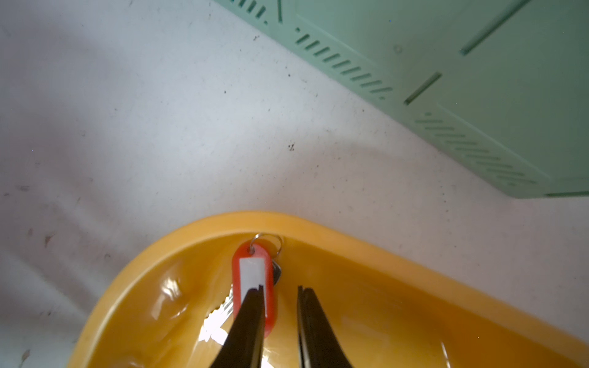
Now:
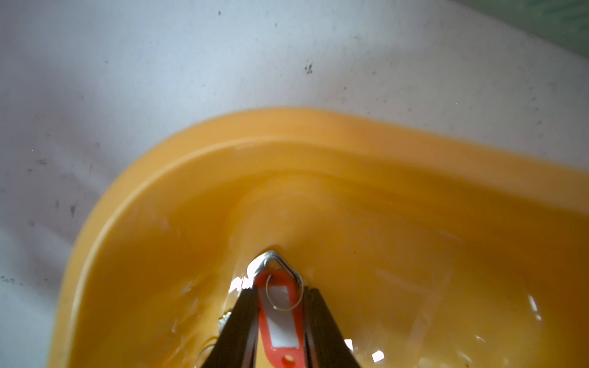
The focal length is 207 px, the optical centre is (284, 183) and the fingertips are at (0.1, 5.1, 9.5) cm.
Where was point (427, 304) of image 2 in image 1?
[381, 348]
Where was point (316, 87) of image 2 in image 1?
[295, 161]
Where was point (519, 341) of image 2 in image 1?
out of view
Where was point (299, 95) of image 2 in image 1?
[282, 166]
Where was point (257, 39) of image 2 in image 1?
[253, 118]
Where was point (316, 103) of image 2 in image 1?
[295, 174]
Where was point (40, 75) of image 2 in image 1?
[43, 108]
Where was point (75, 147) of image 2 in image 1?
[65, 179]
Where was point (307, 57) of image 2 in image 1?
[290, 138]
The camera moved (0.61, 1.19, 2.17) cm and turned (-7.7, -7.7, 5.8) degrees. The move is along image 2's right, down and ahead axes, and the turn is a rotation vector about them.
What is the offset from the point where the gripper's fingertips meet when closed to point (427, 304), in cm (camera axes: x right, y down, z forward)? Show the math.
Same point in image 1: (381, 348)
Lens distortion: small
Without the rotation = (381, 348) rotated by (7.7, 7.7, -5.8) degrees = (422, 306)
Parallax in x = 422 - 427 = -5 px, too small to triangulate
Estimated depth: about 9.1 cm
Right of the camera: about 6.4 cm
Down from the camera: about 5.0 cm
Offset = (right, down, depth) - fingertips = (6.4, 5.0, 9.1) - (0.1, 5.1, 9.5) = (6.3, -0.1, -0.4) cm
Between the fingers? no
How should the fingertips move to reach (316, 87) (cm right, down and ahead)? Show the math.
Same point in image 1: (295, 161)
Lens distortion: small, but non-square pixels can throw off triangulation
Estimated depth: about 9.5 cm
Right of the camera: about 1.5 cm
Down from the camera: about -4.1 cm
Offset = (right, down, depth) - fingertips = (1.5, -4.1, 9.5) - (0.1, 5.1, 9.5) = (1.4, -9.2, 0.0) cm
Between the fingers? no
